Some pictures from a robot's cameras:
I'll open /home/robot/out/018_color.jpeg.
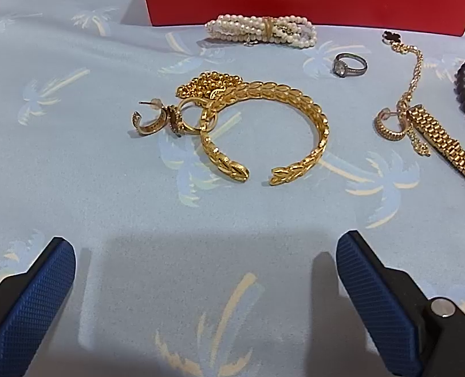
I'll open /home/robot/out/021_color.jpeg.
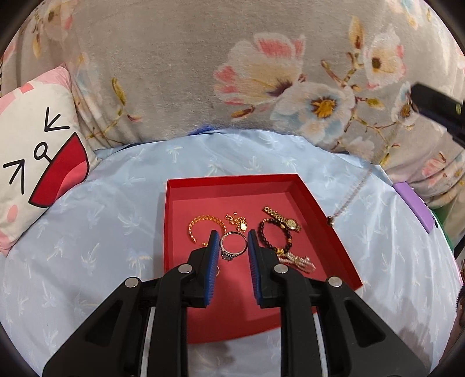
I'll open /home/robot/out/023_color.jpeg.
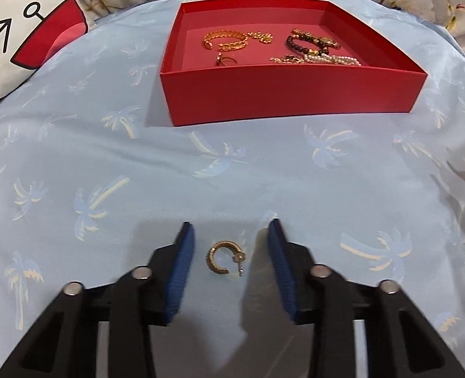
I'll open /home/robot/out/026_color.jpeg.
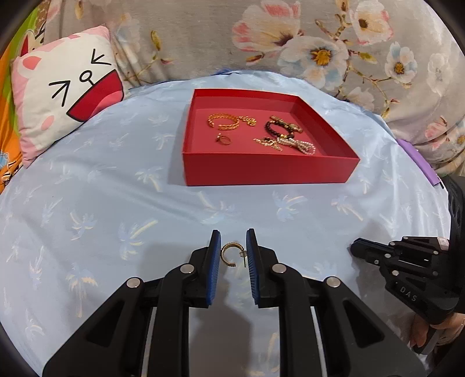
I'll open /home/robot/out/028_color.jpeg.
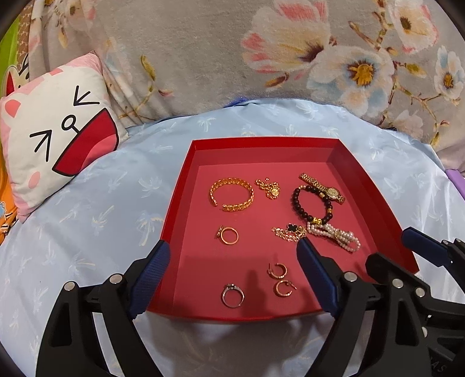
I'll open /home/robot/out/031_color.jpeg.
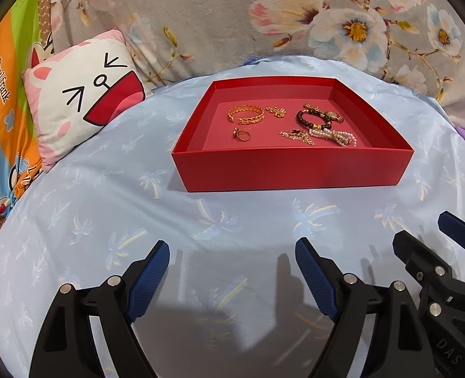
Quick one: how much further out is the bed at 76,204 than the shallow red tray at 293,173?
Approximately 3.9 centimeters.
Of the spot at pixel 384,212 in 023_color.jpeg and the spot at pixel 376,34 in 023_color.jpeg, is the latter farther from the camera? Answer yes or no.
yes
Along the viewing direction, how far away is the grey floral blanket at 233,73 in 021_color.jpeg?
Approximately 30.5 centimeters.
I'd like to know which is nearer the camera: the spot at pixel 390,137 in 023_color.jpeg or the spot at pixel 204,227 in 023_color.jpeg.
the spot at pixel 204,227 in 023_color.jpeg
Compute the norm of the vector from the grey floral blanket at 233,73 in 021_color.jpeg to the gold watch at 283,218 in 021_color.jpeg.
Around 29.9 centimeters, point to point.
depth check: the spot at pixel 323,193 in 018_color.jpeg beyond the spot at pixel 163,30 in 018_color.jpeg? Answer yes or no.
no
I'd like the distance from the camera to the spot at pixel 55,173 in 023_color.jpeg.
About 15.8 centimeters from the camera.
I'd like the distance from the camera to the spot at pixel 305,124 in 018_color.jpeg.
It's 16.8 centimeters away.
